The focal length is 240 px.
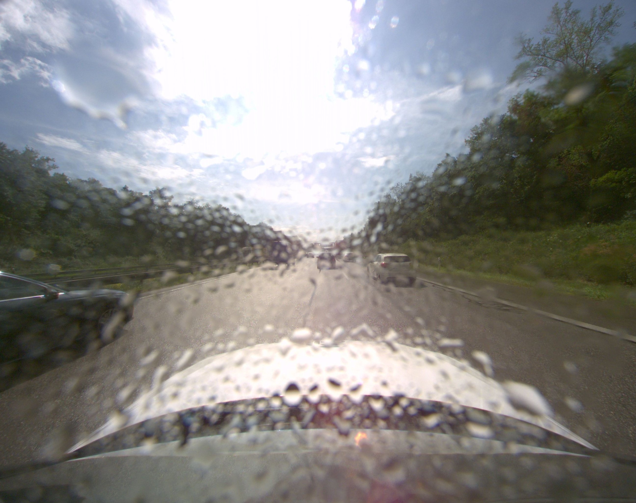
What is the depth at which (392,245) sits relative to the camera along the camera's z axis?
52139 millimetres

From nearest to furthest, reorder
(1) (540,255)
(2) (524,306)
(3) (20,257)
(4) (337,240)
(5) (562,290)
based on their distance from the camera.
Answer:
(2) (524,306), (5) (562,290), (1) (540,255), (3) (20,257), (4) (337,240)

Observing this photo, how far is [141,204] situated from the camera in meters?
46.4

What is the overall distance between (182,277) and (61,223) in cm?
4488

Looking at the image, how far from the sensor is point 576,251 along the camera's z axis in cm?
1164

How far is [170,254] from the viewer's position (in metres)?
50.1

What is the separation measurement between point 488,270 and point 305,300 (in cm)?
1495

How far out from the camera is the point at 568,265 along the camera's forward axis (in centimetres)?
1120

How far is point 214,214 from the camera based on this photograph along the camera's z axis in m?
77.0

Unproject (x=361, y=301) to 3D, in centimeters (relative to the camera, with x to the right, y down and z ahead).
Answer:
(117, 154, 717)

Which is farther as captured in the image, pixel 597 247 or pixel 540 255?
pixel 540 255

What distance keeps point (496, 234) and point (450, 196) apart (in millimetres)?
9463

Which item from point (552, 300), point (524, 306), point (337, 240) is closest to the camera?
point (524, 306)

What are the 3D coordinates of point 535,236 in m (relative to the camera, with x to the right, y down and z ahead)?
(14.41, -0.88, 16.10)

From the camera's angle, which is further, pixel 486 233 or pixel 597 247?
pixel 486 233

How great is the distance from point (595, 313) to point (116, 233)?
55.8 metres

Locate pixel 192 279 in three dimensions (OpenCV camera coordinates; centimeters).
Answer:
(-726, 159, 1325)

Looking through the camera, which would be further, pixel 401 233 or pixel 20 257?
pixel 401 233

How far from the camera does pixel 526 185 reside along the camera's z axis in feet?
66.9

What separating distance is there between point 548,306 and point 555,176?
57.9 ft

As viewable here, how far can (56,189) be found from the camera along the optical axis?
40.8 m

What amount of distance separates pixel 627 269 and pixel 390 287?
28.3ft

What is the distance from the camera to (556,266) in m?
11.6
